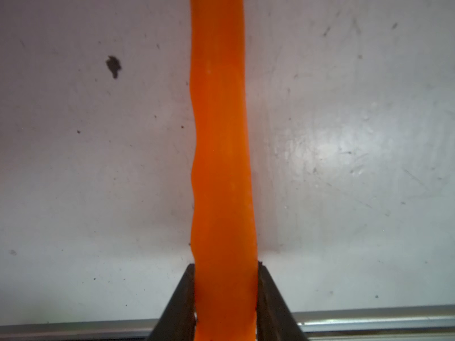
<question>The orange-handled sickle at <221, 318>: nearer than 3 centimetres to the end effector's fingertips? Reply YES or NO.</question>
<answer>YES.</answer>
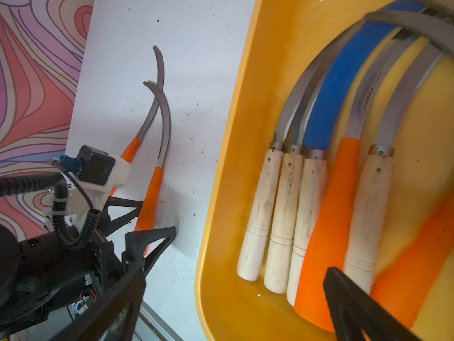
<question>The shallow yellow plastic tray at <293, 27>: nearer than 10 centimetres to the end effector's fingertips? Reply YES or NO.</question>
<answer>NO.</answer>
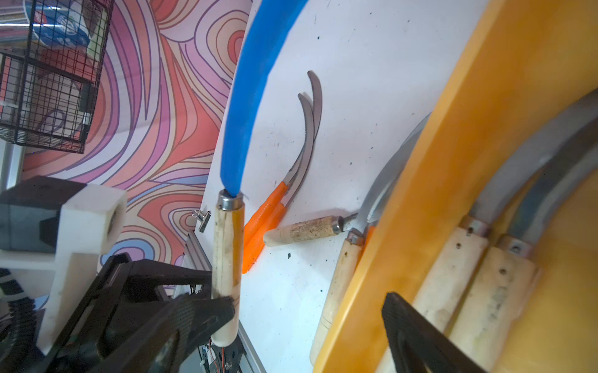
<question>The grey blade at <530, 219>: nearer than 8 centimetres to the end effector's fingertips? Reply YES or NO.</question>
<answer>NO.</answer>
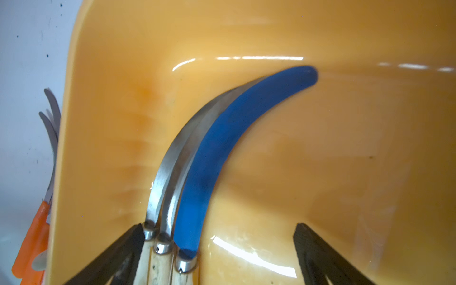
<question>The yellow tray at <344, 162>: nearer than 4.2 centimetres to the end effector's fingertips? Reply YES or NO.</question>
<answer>NO.</answer>
